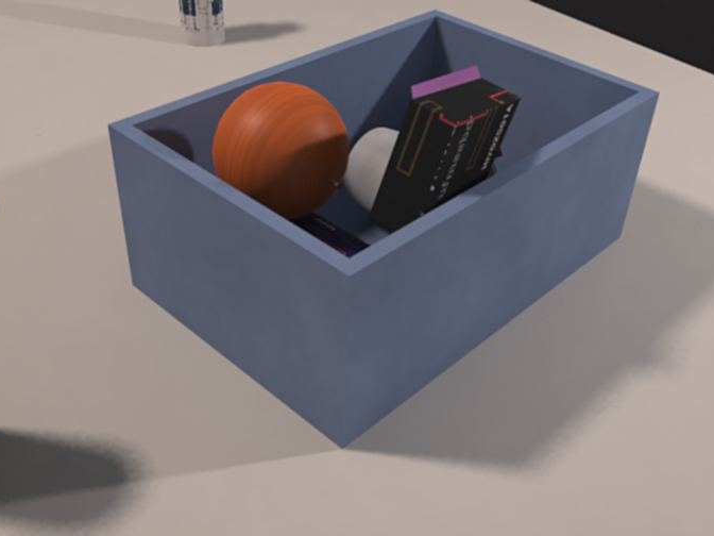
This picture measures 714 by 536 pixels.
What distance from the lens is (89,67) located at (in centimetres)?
84.5

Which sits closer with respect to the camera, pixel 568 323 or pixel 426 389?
pixel 426 389

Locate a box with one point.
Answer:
[442, 150]

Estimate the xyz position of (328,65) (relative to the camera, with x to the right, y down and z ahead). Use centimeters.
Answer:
(-2.0, -14.4, 60.2)

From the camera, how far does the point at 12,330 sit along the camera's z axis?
0.534 metres

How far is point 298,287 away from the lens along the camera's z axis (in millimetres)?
429

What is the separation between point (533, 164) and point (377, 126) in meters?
0.216

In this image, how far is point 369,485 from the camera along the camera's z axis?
1.465 ft

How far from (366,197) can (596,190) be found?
158mm

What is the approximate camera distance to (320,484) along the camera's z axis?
0.446m

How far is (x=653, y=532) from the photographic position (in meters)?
0.429

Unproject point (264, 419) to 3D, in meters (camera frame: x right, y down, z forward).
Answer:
(-0.053, 0.086, 0.481)

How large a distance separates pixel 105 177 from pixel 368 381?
0.337 metres

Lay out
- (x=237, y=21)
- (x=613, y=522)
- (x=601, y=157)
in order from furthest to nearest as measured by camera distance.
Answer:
(x=237, y=21) → (x=601, y=157) → (x=613, y=522)

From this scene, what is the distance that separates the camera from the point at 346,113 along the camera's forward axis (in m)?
0.641

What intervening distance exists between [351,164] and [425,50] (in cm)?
13.8

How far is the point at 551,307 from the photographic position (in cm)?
57.1

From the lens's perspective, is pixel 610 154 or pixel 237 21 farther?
pixel 237 21
